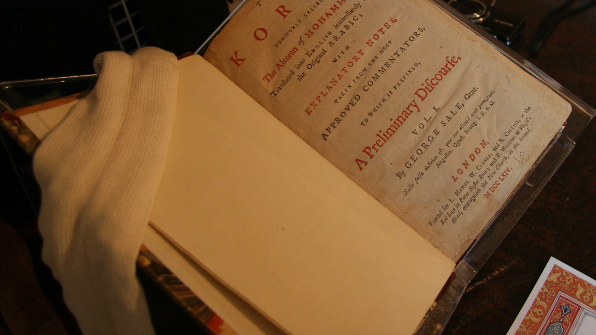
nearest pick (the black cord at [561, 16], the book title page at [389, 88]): book title page
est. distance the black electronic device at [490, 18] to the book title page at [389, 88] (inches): 9.2
